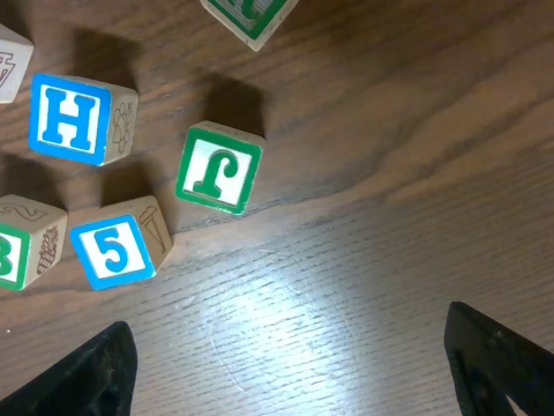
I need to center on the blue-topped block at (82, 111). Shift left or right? left
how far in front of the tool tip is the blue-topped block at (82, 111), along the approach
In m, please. 0.072 m
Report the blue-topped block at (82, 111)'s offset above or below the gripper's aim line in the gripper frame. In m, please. 0.045 m up
